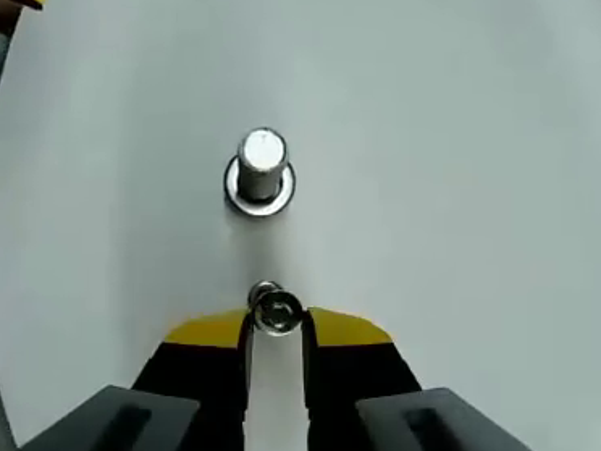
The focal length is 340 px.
(1) The washer at column 278, row 316 — depth? [centimetres] Tell me briefly.
Solution: Around 13.1 cm.
(2) closest to cam between pixel column 12, row 322 and pixel column 348, row 49? Tell me briefly.
Solution: The nearer one is pixel column 12, row 322.
(3) Hey, which is nearer the camera, pixel column 109, row 282 or pixel column 517, row 71? Tell me briefly.
Solution: Pixel column 109, row 282 is closest.
(4) From where this photo was taken, how far away is pixel column 466, row 257? [centimetres] Tell me briefly.
Solution: Pixel column 466, row 257 sits about 20.6 cm away.
(5) Depth to pixel column 530, row 170, please. [centimetres] Tell me briefly.
Solution: 22.6 cm or so.
